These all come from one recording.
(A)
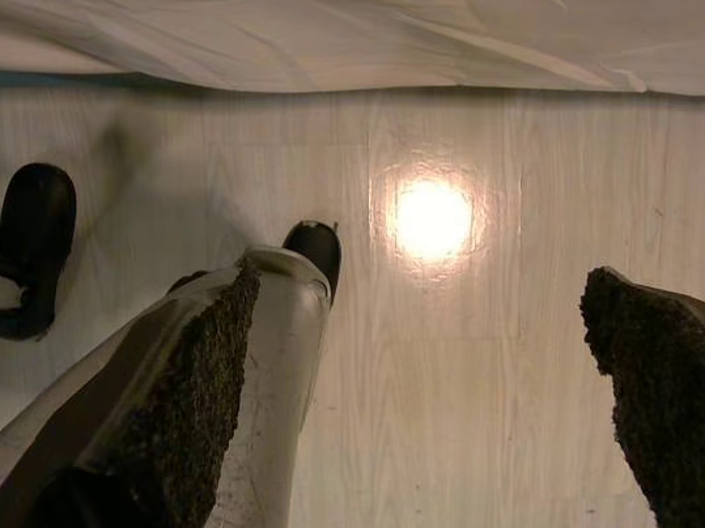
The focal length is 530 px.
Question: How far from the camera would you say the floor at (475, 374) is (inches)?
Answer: around 26.5 inches

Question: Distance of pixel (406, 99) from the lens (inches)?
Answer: around 24.0 inches

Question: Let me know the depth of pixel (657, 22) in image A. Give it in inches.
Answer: around 12.1 inches

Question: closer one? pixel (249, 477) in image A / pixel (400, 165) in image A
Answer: pixel (249, 477) in image A

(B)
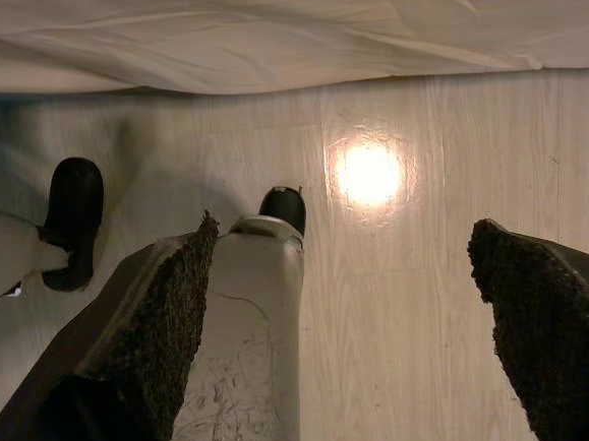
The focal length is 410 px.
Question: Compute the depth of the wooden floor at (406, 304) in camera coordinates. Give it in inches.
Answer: around 26.6 inches

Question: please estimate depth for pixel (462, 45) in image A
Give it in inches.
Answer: around 13.2 inches

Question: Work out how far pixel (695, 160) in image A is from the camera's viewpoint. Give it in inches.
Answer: around 25.5 inches

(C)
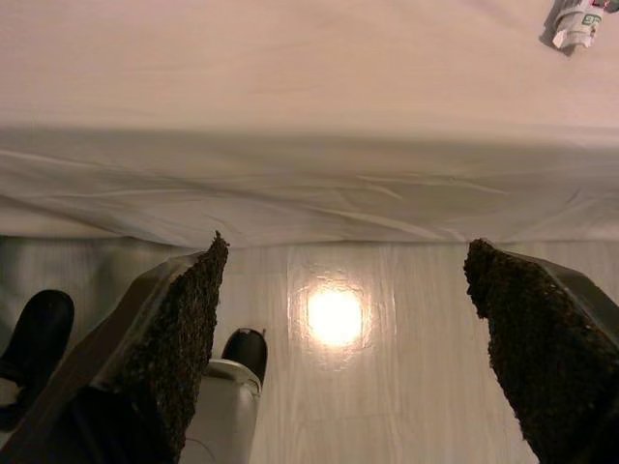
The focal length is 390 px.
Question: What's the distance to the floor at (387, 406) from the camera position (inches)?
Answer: around 26.1 inches

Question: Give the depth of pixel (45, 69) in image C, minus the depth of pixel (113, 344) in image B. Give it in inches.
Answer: 5.9 inches

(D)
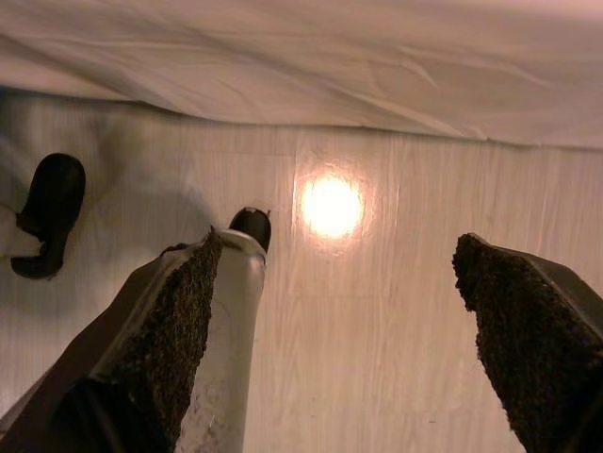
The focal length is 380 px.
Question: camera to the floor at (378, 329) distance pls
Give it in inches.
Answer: around 27.9 inches

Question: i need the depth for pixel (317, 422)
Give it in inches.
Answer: around 28.4 inches

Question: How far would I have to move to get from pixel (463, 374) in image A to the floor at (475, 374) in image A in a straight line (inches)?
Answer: around 0.6 inches

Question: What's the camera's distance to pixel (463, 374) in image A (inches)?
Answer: around 26.5 inches

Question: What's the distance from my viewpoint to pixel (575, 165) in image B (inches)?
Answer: around 25.6 inches

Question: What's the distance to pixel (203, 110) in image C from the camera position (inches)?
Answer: around 8.6 inches

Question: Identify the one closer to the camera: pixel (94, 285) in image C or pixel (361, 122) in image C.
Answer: pixel (361, 122) in image C

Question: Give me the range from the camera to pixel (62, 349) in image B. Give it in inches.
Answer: around 2.6 inches

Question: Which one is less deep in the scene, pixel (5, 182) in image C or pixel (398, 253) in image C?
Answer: pixel (5, 182) in image C

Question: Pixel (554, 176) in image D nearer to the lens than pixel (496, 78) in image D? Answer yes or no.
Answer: no

